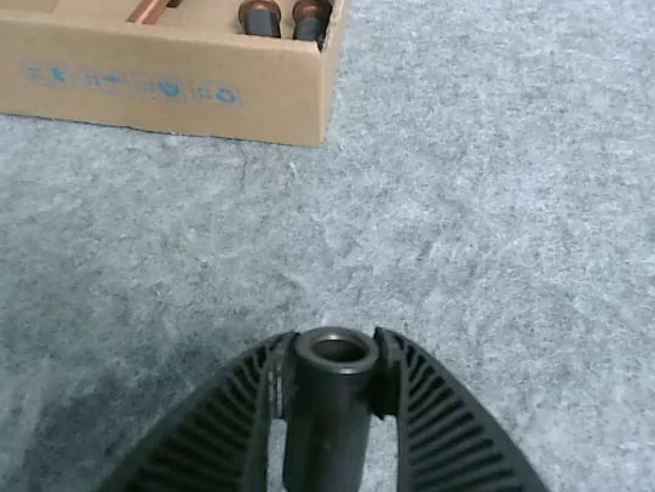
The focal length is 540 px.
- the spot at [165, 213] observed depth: 22.0 cm
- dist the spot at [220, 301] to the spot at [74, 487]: 7.1 cm
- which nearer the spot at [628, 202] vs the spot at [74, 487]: the spot at [74, 487]
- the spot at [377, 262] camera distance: 20.6 cm
